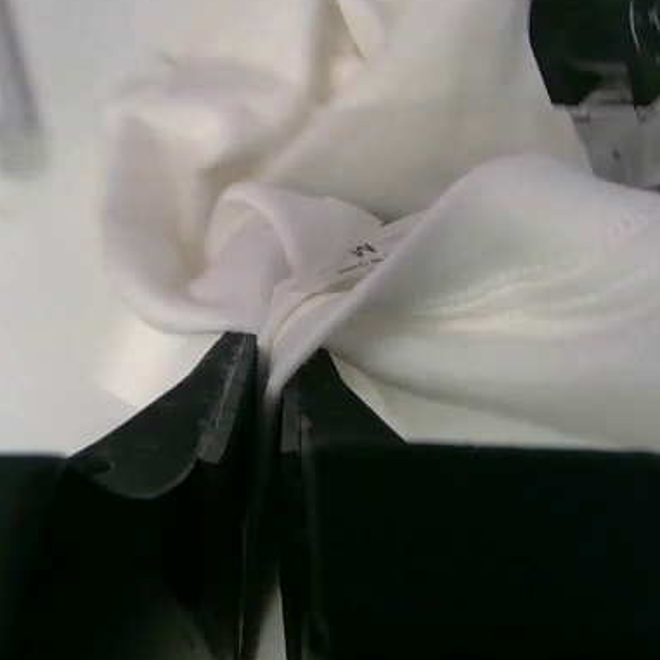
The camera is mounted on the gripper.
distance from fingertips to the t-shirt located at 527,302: 5.6cm.
